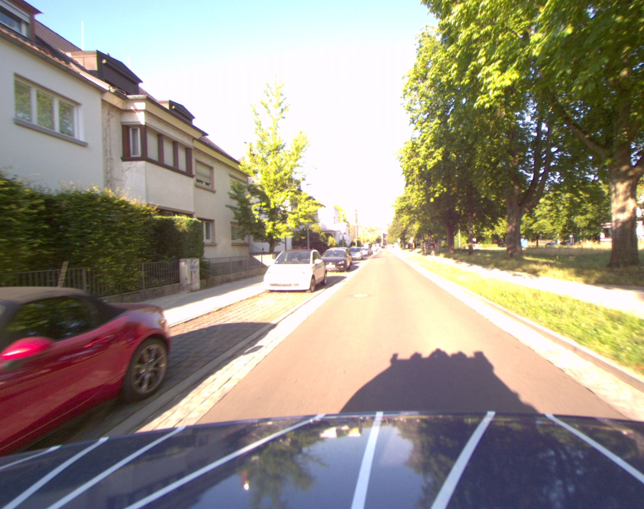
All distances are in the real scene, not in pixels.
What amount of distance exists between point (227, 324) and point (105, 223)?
4.25m

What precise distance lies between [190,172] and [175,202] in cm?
217

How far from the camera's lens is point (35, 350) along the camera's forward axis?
3.23 metres

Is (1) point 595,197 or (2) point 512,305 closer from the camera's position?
(2) point 512,305

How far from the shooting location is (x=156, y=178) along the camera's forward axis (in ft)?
46.9

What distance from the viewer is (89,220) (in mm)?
8869

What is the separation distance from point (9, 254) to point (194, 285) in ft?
17.1

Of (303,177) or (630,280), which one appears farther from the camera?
(303,177)

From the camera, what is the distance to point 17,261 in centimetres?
718

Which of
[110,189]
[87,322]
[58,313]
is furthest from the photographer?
[110,189]

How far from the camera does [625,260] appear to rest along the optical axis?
9633 millimetres

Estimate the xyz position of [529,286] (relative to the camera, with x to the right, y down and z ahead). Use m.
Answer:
(7.01, 1.08, 10.02)

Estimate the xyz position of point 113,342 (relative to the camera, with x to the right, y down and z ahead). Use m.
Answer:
(-1.91, 0.83, 3.56)

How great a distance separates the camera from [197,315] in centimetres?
887

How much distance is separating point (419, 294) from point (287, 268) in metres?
4.54

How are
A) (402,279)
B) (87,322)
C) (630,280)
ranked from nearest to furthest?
(87,322) < (630,280) < (402,279)

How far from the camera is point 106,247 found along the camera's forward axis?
9344mm

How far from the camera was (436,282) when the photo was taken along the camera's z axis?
44.9 feet

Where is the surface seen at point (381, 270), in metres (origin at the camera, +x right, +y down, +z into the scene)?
(4.11, 1.03, 21.14)

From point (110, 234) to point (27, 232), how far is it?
6.66 ft

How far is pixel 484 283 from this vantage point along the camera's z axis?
34.9ft

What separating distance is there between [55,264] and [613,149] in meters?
17.0

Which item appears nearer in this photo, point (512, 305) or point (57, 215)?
point (512, 305)
